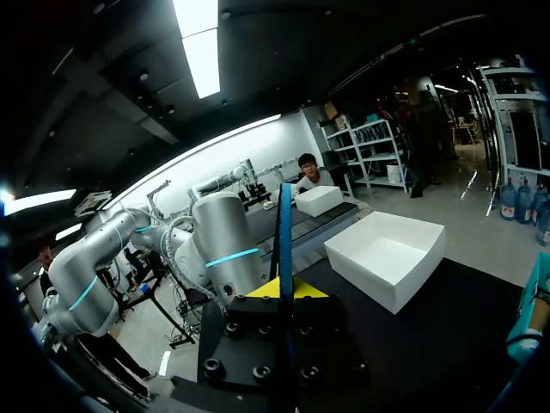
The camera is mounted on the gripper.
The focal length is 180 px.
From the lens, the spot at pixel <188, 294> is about 1.59 m away.
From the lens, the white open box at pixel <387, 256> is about 0.65 m away.
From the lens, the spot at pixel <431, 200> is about 2.21 m away.
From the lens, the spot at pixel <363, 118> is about 3.05 m away.
